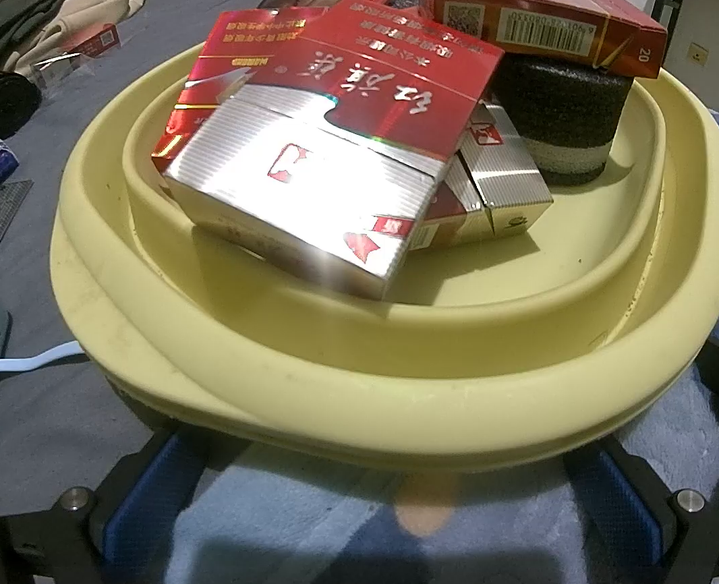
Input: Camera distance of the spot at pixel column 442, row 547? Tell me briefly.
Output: Roughly 0.083 m from the viewpoint.
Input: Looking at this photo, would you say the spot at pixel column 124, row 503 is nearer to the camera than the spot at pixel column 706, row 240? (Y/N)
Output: Y
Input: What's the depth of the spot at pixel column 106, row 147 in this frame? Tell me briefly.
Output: That's 0.114 m.
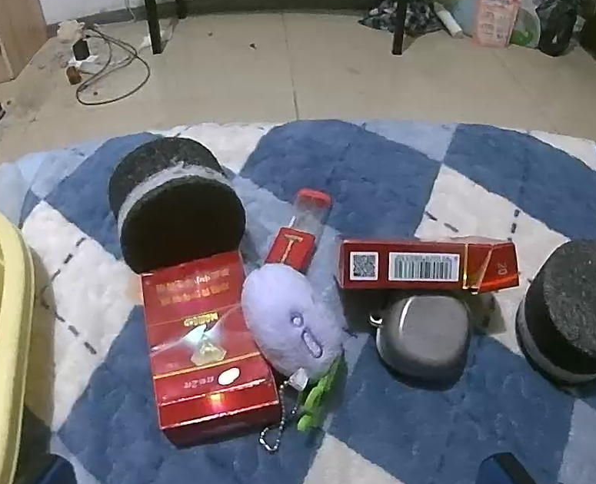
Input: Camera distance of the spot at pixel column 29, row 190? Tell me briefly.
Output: Roughly 0.311 m from the viewpoint.
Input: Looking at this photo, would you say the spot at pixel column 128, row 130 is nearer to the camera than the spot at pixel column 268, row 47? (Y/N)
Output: Y
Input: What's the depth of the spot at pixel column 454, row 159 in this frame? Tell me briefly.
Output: That's 0.331 m.
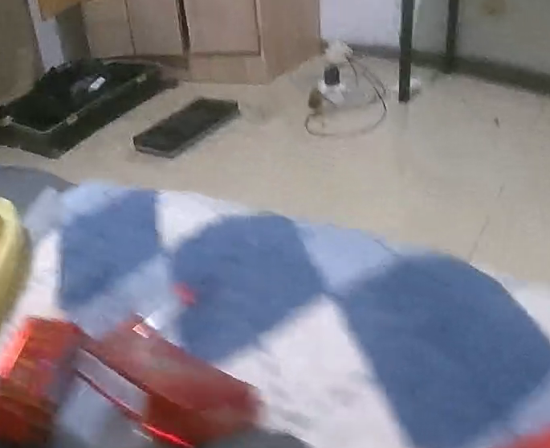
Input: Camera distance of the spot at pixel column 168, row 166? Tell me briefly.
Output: Roughly 1.483 m from the viewpoint.
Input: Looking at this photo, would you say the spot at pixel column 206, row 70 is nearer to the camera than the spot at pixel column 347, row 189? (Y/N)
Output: N
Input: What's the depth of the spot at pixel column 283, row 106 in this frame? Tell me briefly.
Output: That's 1.721 m.
